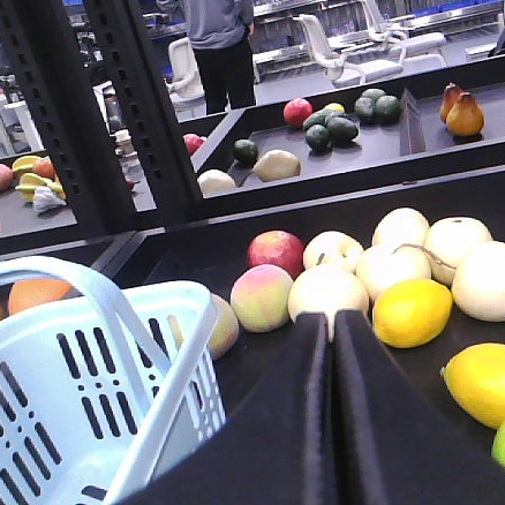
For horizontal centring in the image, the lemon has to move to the left.
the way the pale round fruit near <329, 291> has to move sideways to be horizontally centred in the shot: left.
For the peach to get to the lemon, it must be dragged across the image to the right.
